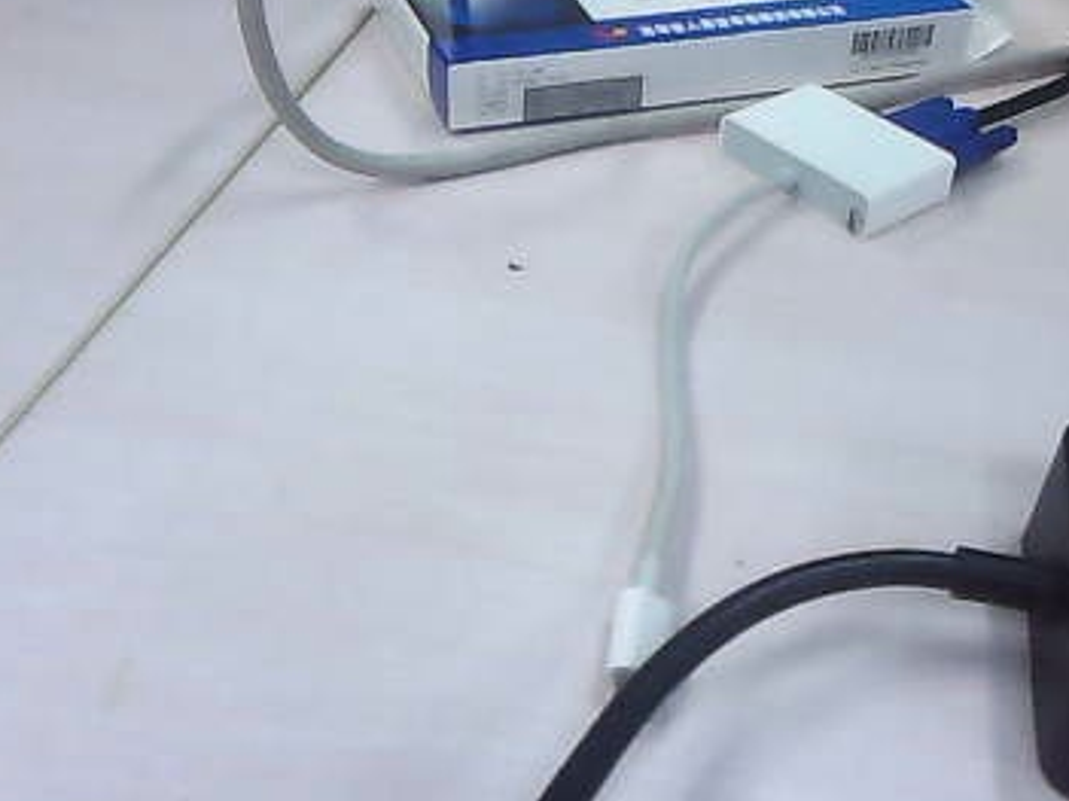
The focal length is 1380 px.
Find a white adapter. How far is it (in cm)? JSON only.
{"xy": [808, 141], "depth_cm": 40.7}
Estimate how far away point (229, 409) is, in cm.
31.8
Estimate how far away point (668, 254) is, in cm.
38.2
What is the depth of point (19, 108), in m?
0.422
